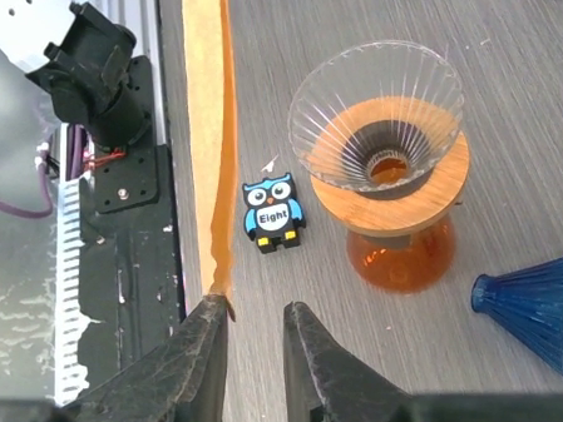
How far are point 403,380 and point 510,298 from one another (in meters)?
0.103

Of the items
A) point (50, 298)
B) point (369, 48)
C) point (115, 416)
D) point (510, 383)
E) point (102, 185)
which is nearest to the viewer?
point (115, 416)

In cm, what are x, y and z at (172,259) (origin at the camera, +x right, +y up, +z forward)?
(-10.5, -4.8, 51.8)

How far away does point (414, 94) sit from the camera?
0.331 meters

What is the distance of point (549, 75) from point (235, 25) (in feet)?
1.122

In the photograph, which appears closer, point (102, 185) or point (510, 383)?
point (510, 383)

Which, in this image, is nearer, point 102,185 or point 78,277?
point 78,277

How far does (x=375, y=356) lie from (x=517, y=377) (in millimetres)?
106

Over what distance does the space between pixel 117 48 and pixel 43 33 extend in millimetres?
64

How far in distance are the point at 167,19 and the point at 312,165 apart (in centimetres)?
44.0

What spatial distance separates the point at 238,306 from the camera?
1.581 feet

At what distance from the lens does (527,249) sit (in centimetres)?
44.8

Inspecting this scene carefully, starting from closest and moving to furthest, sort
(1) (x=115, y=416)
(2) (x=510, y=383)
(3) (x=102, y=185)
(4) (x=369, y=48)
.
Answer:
(1) (x=115, y=416), (4) (x=369, y=48), (2) (x=510, y=383), (3) (x=102, y=185)

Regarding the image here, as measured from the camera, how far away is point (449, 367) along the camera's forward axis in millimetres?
419

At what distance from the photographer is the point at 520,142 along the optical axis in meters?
0.495

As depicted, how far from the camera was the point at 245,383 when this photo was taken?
0.448 meters

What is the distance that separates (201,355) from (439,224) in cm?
37.1

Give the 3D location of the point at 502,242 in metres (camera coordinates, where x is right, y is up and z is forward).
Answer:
(0.183, -0.027, 0.456)

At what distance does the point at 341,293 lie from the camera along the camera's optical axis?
466 millimetres

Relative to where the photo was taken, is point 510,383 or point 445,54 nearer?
point 510,383

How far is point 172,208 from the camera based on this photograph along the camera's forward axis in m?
0.545

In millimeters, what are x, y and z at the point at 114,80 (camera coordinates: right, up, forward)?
(-153, 119, 500)

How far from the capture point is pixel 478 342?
423 mm
